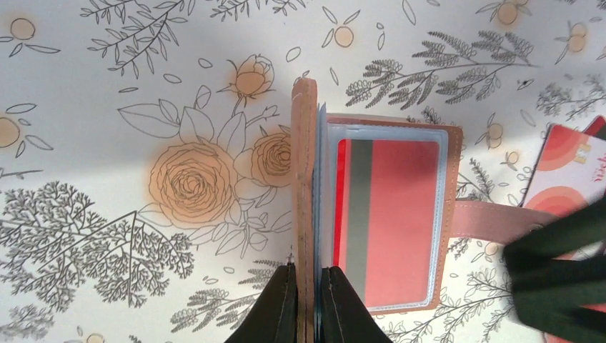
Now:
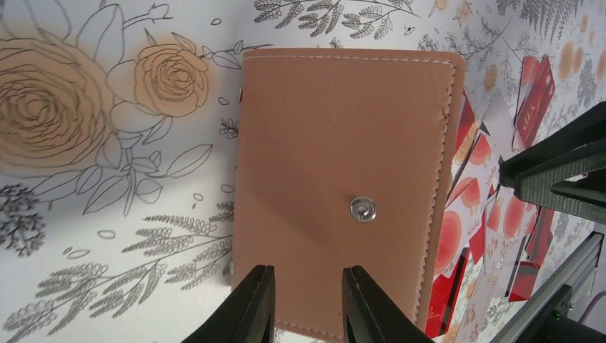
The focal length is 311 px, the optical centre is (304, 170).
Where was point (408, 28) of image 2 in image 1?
[523, 82]
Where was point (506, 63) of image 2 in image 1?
out of view
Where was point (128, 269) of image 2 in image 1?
[242, 296]
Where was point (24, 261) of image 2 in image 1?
[182, 281]
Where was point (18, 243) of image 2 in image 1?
[179, 269]
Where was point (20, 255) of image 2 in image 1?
[180, 277]
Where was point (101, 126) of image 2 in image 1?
[229, 196]
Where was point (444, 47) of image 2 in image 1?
[582, 93]
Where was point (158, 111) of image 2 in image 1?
[266, 183]
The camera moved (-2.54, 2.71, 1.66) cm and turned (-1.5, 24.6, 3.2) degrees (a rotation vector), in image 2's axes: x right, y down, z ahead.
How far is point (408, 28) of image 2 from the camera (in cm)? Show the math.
Same point in image 1: (523, 82)
Lens distortion: small
Corrected for the turn = (523, 82) rotated by (1.5, -24.6, -3.2) degrees = (359, 82)
Parallax in y = 82 − 28 = 54 px
Pixels from centre = 82 − 170 = -88 px
Depth = (focal length × move down − pixels from centre × move ahead) / parallax = (311 × 2.71 − (-88) × 1.66) / 54 = (842.81 − (-146.08)) / 54 = 988.89 / 54 = 18.3 cm
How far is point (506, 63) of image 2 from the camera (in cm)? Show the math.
Same point in image 1: out of view, so can't triangulate
Depth ≈ 26.3 cm
